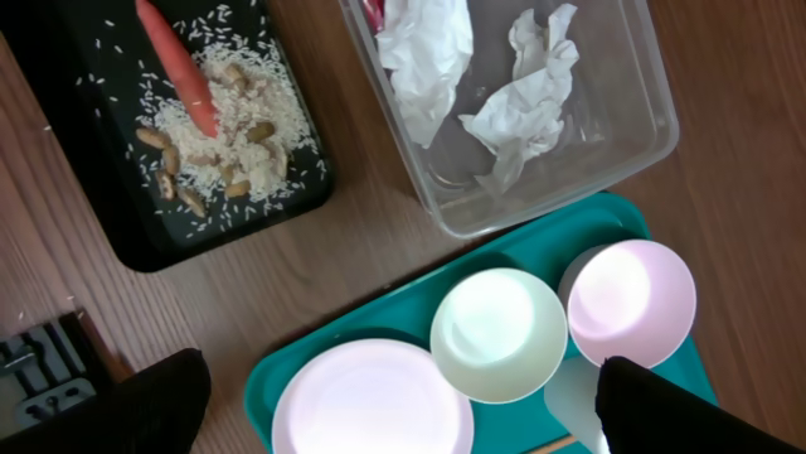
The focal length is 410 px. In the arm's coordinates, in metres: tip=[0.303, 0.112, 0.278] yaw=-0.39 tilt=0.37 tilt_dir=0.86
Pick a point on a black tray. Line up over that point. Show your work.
Black tray: pixel (126, 225)
Going straight down, the gripper lands at: (366, 231)
Error right in the picture ≈ -0.203 m
Error up in the picture ≈ 0.007 m
Picture right, in the arm's axes = (cos(yaw), sin(yaw)) = (cos(-0.39), sin(-0.39)) = (0.925, -0.380)
Picture up, in the arm's axes = (-sin(yaw), cos(yaw)) = (0.380, 0.925)
Move = error right * picture right + error up * picture up = -0.203 * (0.925, -0.380) + 0.007 * (0.380, 0.925) = (-0.185, 0.084) m
New position = tip + move = (0.303, 0.112) + (-0.185, 0.084) = (0.118, 0.196) m
Length of the move = sqrt((-0.185)^2 + 0.084^2) = 0.203 m
Already lined up (within 0.02 m)? 0.203 >= 0.02, so no
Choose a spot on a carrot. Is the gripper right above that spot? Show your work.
Carrot: pixel (176, 63)
Going straight down, the gripper lands at: (366, 231)
Error right in the picture ≈ -0.149 m
Error up in the picture ≈ 0.137 m
Picture right, in the arm's axes = (cos(yaw), sin(yaw)) = (cos(-0.39), sin(-0.39)) = (0.925, -0.380)
Picture up, in the arm's axes = (-sin(yaw), cos(yaw)) = (0.380, 0.925)
Move = error right * picture right + error up * picture up = -0.149 * (0.925, -0.380) + 0.137 * (0.380, 0.925) = (-0.086, 0.183) m
New position = tip + move = (0.303, 0.112) + (-0.086, 0.183) = (0.217, 0.295) m
Length of the move = sqrt((-0.086)^2 + 0.183^2) = 0.202 m
Lined up (within 0.02 m)? 0.202 >= 0.02, so no
